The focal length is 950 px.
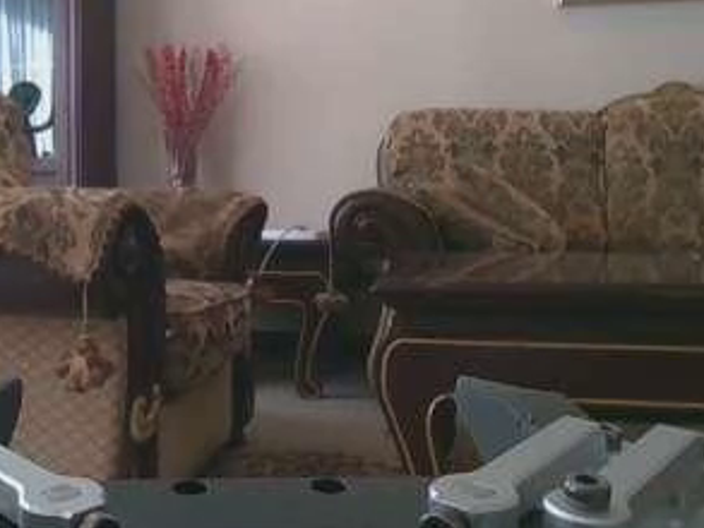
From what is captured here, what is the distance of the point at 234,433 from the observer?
2.375 m

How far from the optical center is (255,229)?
2.437m

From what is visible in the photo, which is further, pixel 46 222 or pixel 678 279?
pixel 678 279

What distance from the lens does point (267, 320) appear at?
3.607 metres

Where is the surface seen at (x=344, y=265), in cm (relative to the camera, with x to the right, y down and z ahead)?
(-2.9, 0.2, 293.7)

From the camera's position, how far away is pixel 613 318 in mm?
1613

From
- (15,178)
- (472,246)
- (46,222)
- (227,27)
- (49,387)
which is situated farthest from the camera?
(227,27)

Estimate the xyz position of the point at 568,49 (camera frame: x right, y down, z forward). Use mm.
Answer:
(791, -804, 3638)

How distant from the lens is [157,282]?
1667mm

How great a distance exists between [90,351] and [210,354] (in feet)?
1.604

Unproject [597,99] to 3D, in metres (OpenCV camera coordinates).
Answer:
(0.889, -0.613, 3.642)

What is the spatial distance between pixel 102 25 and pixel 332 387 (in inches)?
67.25

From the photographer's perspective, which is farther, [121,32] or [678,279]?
[121,32]

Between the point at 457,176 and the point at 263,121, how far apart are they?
107.4 centimetres

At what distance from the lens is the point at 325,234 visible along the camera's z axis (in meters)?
2.943

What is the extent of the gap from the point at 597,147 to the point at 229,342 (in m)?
1.832

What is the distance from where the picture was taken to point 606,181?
3.371m

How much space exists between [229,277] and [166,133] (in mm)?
1499

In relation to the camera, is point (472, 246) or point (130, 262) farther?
point (472, 246)

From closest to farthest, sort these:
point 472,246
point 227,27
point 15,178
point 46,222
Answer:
1. point 46,222
2. point 15,178
3. point 472,246
4. point 227,27

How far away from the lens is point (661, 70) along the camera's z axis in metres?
3.613

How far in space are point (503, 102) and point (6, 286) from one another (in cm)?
258.1

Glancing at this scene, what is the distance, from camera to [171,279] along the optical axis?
2261 mm
